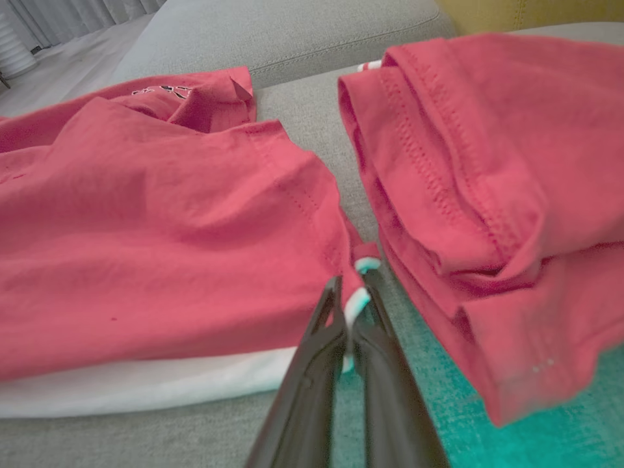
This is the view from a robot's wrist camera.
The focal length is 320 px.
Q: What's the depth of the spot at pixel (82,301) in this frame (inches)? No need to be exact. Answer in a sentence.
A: In this image, the depth of the spot at pixel (82,301) is roughly 5in.
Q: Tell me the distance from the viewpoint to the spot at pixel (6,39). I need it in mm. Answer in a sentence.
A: From the viewpoint of this photo, the spot at pixel (6,39) is 2471mm away.
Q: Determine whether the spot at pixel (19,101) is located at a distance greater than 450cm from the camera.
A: nope
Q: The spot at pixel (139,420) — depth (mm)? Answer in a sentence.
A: Relative to the camera, the spot at pixel (139,420) sits at a depth of 103mm.
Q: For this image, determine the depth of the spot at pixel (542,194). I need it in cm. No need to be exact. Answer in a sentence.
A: The spot at pixel (542,194) lies at roughly 7cm from the camera.
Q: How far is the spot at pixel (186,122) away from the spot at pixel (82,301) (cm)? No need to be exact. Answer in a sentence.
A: The actual distance between the spot at pixel (186,122) and the spot at pixel (82,301) is close to 11cm.
